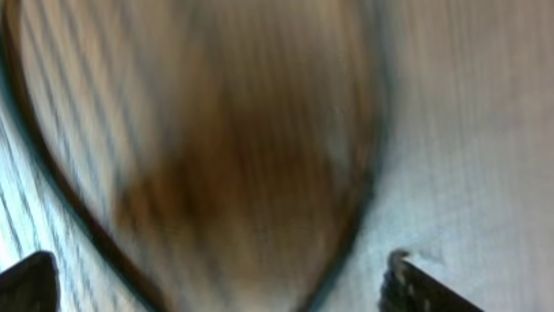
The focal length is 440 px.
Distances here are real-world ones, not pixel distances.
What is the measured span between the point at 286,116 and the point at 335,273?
0.044 m

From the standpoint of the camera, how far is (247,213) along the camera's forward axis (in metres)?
0.114

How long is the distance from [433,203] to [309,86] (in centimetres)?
4.4

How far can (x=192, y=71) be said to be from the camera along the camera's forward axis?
10.4 centimetres

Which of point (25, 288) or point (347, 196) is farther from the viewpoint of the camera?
point (347, 196)

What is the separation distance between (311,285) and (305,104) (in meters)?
0.048

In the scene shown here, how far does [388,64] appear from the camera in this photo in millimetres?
110

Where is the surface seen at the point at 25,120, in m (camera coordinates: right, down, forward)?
(-0.061, -0.008, 0.101)

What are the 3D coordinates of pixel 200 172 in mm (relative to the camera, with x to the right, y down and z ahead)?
(-19, 4, 110)

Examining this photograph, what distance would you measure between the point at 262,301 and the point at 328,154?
4.3 centimetres

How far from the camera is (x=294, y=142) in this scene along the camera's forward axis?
0.364 ft

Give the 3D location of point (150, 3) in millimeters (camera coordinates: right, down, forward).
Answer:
(-30, -36, 99)

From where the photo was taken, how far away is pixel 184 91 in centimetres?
10.5

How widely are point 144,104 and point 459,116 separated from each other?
7.8 centimetres

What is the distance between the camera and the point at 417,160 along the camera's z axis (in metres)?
0.116

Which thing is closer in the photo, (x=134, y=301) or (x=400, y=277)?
(x=400, y=277)

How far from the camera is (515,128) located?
11.8 cm

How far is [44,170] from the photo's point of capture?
10.4cm

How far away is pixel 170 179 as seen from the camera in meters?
0.109

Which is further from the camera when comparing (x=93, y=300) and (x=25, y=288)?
(x=93, y=300)
